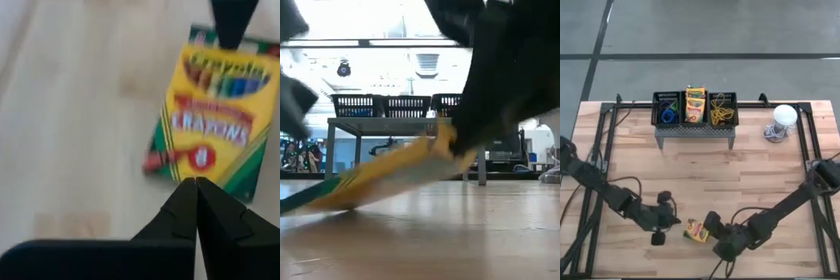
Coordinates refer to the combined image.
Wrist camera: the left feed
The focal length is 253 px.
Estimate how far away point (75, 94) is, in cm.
18.4
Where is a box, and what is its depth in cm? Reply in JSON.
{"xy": [222, 116], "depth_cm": 15.5}
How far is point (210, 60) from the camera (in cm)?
16.4
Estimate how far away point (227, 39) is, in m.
0.165
